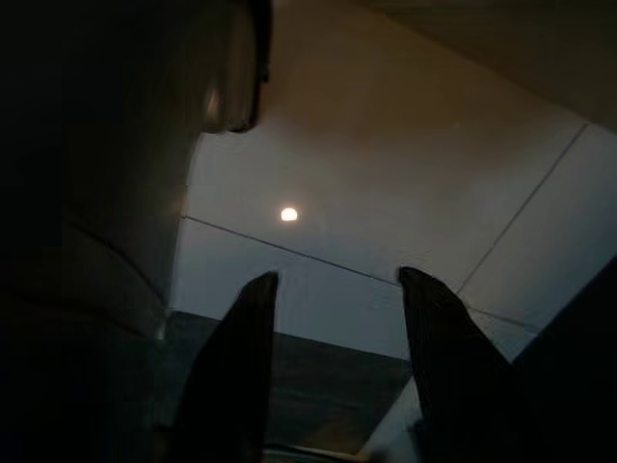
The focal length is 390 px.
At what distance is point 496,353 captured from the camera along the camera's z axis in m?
0.07

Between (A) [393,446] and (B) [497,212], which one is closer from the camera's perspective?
(B) [497,212]

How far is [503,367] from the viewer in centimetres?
7.2

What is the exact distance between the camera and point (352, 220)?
0.62 m

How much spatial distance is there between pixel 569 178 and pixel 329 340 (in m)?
0.49

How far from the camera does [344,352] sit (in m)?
0.77

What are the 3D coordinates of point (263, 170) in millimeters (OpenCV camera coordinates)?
(-67, -83, 580)

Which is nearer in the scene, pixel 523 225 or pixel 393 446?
pixel 523 225

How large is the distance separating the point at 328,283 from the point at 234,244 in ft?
0.57

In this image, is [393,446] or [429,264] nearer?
[429,264]

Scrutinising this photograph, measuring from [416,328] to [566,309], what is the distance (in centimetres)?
79.6

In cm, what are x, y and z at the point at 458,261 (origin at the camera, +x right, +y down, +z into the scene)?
(25.5, 6.1, 66.3)

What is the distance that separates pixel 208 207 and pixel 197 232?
2.03 inches

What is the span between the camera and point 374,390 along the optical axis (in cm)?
82.7

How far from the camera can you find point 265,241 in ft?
2.10

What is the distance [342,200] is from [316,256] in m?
0.11

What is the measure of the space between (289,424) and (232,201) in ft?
1.88

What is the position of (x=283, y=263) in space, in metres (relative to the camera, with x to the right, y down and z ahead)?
(-0.042, 0.064, 0.661)

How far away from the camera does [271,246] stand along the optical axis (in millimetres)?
644

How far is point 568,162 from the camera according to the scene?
1.920 ft

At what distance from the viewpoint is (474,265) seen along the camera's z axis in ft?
2.19
